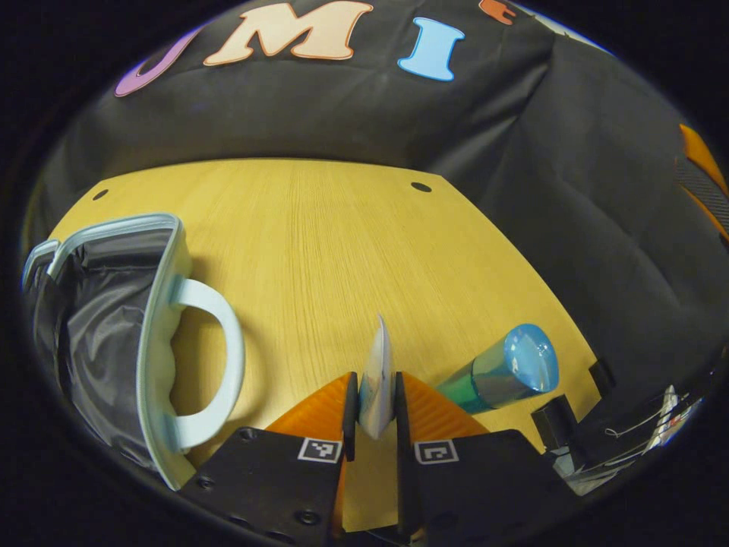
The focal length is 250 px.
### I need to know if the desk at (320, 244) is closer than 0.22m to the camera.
No

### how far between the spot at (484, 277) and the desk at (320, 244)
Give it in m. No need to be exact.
About 0.23m

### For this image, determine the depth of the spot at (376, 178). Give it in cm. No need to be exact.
About 52cm

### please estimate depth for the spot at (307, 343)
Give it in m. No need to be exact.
About 0.20m

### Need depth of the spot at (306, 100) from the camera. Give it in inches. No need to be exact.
About 16in

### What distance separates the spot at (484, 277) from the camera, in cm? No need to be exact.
About 32cm

